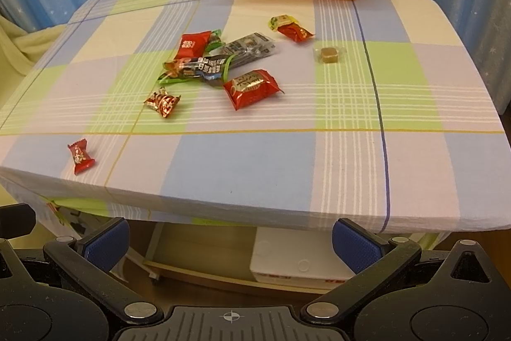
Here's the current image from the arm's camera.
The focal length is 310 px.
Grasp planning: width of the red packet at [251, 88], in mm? About 36 millimetres, judging by the image.
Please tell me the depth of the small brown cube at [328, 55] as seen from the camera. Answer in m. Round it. It's 0.39 metres away.
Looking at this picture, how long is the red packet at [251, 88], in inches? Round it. 2 inches or so.
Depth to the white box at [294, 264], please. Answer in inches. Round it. I'd estimate 27 inches.
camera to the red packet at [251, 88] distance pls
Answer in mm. Maybe 346 millimetres.
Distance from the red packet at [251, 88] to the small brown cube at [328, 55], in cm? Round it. That's roughly 13 centimetres.
